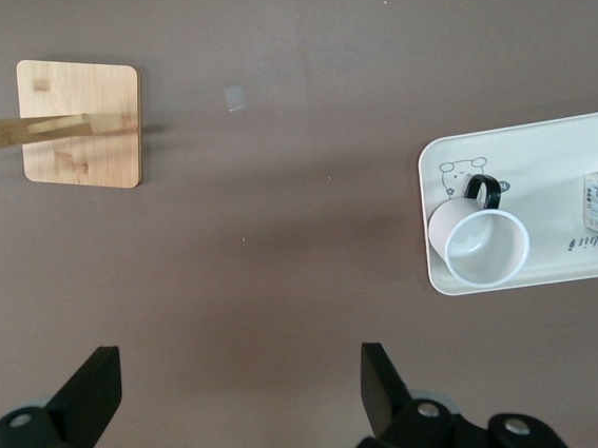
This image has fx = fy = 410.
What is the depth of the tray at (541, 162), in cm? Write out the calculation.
Actual size ≈ 20.3 cm
Opposite edges: (423, 217), (582, 197)
Size in the image = √((582 − 423)² + (217 − 197)²) = 160 px
Distance from the camera = focal length × actual size ÷ size in the image = 410 × 20.3 ÷ 160 = 52.0 cm
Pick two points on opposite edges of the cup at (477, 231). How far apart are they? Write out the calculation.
Actual size ≈ 11.4 cm
Opposite edges: (454, 198), (510, 278)
Size in the image = √((510 − 454)² + (278 − 198)²) = 98 px
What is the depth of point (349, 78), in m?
0.51
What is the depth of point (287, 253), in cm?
57.0
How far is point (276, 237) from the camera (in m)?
0.57
